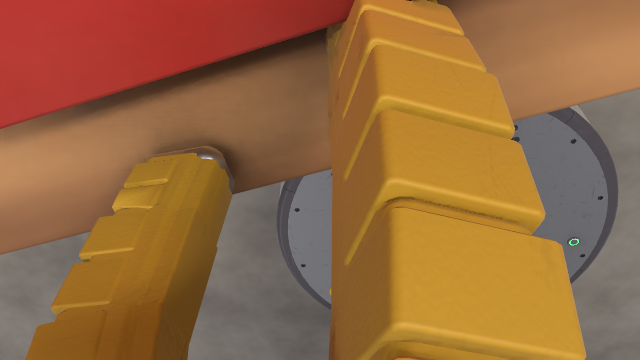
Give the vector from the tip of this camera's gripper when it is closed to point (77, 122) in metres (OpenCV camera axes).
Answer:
(-0.061, -0.008, 0.003)

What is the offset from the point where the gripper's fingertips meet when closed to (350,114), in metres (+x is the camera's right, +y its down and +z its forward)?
(0.003, -0.003, -0.065)

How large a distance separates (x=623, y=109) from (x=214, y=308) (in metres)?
1.041

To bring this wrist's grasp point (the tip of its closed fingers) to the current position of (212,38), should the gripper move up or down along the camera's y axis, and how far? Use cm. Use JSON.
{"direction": "up", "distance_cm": 1.7}

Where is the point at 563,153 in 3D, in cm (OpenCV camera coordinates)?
(36.9, -4.0, 88.3)

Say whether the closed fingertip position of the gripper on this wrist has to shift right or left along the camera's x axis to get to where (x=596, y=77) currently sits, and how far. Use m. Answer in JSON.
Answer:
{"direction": "right", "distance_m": 0.064}

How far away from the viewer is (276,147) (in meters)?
0.148

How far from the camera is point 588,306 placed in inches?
58.10

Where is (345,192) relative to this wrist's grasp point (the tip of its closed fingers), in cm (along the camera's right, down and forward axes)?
(0.2, 0.8, -7.2)

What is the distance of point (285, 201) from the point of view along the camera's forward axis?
0.948 m

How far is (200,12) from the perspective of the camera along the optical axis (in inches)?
3.61

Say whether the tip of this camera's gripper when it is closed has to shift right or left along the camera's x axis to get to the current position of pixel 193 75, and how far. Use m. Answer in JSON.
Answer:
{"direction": "left", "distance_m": 0.030}

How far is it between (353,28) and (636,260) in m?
1.497

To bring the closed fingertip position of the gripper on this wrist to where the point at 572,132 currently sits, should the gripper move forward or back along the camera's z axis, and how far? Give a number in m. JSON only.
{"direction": "forward", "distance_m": 0.719}

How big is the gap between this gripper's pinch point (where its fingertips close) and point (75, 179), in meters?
0.067

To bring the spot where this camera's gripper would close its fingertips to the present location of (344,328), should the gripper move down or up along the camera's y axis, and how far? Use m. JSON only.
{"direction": "down", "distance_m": 0.020}

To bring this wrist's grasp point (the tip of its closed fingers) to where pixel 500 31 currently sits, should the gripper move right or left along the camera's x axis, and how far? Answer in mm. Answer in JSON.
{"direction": "right", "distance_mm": 39}

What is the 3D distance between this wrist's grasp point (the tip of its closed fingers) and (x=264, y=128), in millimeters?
16

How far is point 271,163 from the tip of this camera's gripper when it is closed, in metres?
0.017
